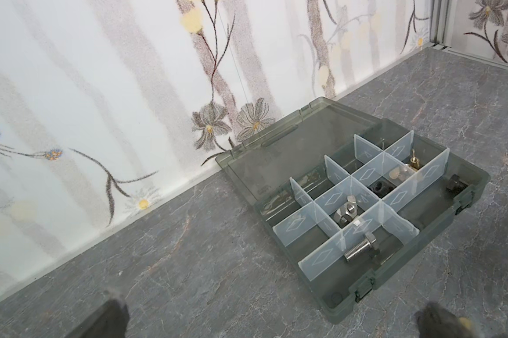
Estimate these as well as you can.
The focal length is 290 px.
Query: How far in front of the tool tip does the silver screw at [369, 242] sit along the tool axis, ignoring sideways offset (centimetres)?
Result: About 24.3 cm.
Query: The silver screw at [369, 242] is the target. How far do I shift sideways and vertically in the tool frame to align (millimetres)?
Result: 139 mm to the right and 208 mm down.
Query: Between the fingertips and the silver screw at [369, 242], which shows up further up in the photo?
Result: The silver screw at [369, 242].
